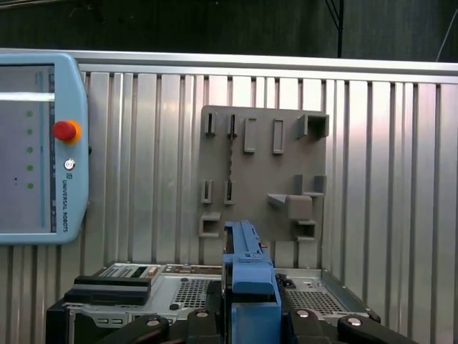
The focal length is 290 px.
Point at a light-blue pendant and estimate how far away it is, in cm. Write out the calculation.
Pixel: (36, 142)
Opposite edges: (44, 53), (44, 244)
Span in pixels = 244 - 53 = 191 px
Real span ≈ 29.0 cm
Depth = focal length · real span / span in pixels = 290 · 29.0 / 191 = 44.0 cm
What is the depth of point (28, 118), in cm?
43.1
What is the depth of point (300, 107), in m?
0.48
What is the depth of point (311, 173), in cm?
46.6
